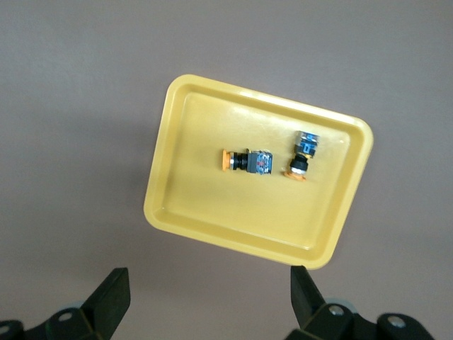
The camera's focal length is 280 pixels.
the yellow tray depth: 0.484 m
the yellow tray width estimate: 0.334 m
